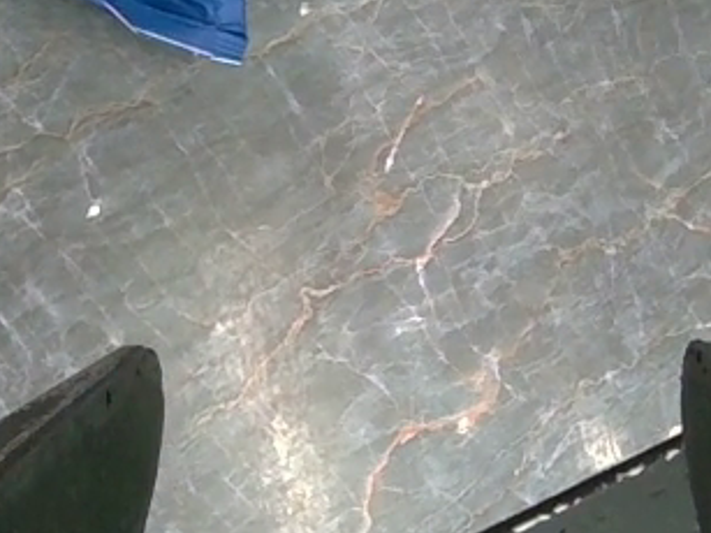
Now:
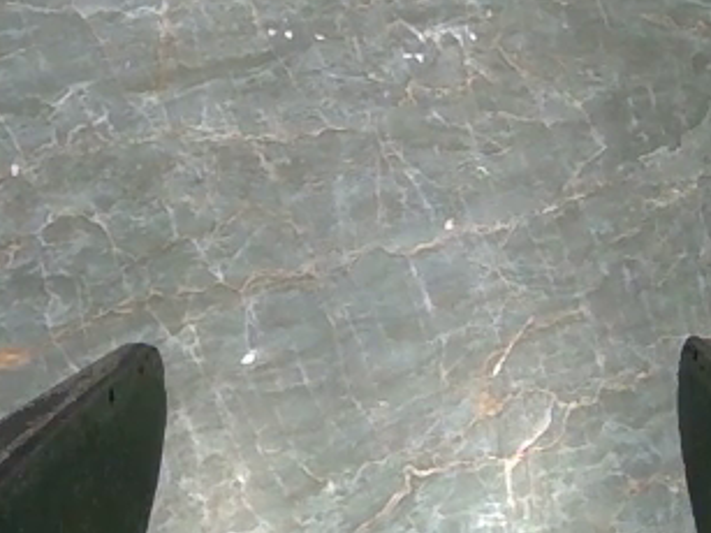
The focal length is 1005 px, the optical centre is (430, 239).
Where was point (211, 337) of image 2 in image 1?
[44, 196]
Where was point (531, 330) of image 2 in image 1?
[422, 111]
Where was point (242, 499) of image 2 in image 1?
hidden
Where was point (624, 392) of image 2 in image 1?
[541, 158]
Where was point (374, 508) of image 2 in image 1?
[274, 340]
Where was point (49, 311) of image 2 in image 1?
out of view
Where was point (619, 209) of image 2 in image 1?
out of view
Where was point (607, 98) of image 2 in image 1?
out of view
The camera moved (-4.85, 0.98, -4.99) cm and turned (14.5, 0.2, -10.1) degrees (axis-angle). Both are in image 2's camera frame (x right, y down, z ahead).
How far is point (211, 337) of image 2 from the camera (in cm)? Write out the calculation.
Same point in image 1: (44, 196)
Lens distortion: small
Corrected for the turn = (44, 196) rotated by (-14.5, -0.2, 10.1) degrees = (26, 383)
Shift in x = 26 - 211 = -185 px
Pixels from centre = 26 - 430 = -404 px
Depth = (focal length * move right - pixels from centre * move ahead) / shift = (1005 * (-4.85) - (-404) * (-4.99)) / (-185) = (-4874.25 - 2015.96) / (-185) = -6890.21 / (-185) = 37.2 cm
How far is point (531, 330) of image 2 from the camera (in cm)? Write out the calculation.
Same point in image 1: (422, 111)
Lens distortion: small
Corrected for the turn = (422, 111) rotated by (-14.5, -0.2, 10.1) degrees = (419, 366)
Shift in x = 419 - 531 = -112 px
Pixels from centre = 419 - 430 = -11 px
Depth = (focal length * move right - pixels from centre * move ahead) / shift = (1005 * (-4.85) - (-11) * (-4.99)) / (-112) = (-4874.25 - 54.89) / (-112) = -4929.14 / (-112) = 44.0 cm
